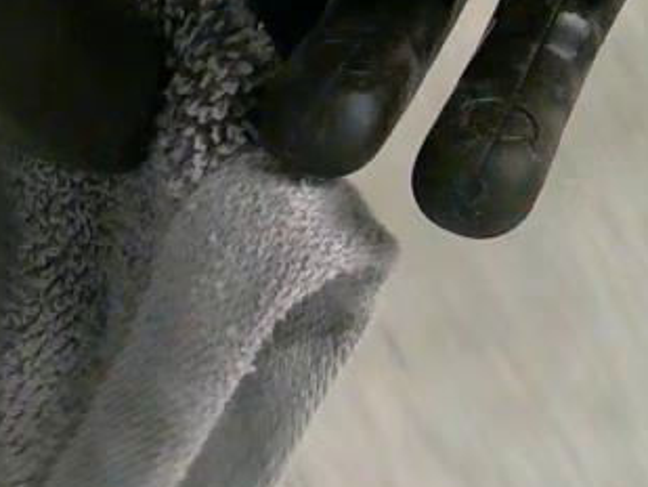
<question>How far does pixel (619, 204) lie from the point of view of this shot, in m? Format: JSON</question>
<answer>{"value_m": 0.586}</answer>
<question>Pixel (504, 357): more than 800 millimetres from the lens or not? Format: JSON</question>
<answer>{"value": false}</answer>
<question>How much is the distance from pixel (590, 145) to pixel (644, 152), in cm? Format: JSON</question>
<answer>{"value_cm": 3.4}</answer>
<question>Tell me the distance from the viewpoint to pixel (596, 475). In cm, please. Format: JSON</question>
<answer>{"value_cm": 55.9}</answer>
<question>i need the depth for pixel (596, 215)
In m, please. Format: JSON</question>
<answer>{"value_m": 0.588}</answer>
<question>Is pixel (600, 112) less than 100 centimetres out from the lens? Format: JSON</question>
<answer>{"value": true}</answer>
